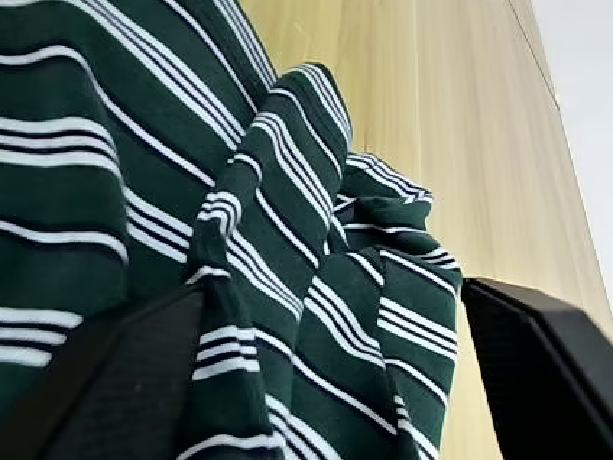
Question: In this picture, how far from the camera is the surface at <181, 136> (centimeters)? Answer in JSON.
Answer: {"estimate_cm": 12.8}

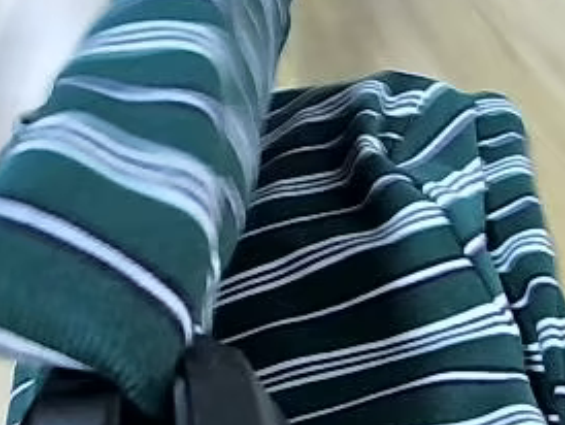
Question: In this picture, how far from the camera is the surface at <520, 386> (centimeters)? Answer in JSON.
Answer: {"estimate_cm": 16.7}

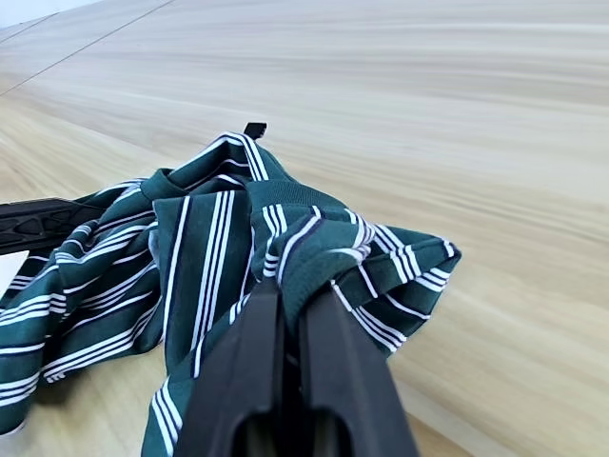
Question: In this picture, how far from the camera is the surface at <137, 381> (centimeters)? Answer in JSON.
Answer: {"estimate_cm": 15.3}

